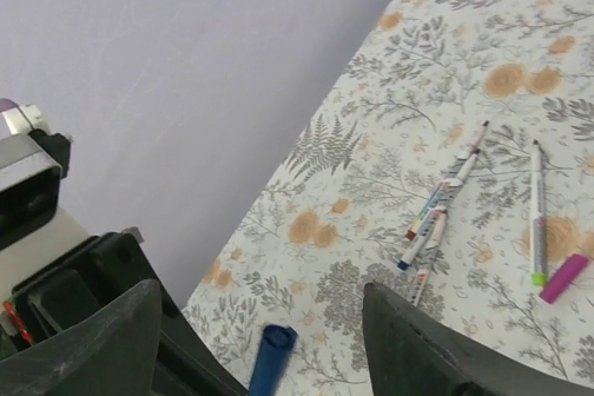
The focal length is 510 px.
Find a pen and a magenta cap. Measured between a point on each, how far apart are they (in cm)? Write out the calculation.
Pen: at (539, 251), depth ≈ 39.4 cm
Magenta cap: at (576, 261), depth ≈ 37.4 cm
Offset across the image ≈ 1.8 cm
Depth offset = 39.4 - 37.4 = 2.0 cm
Straight-line distance = √(offset across the image² + depth offset²) = √(1.8² + 2.0²) = 2.7 cm
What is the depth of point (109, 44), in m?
0.597
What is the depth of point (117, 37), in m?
0.598
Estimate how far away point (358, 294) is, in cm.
51.4
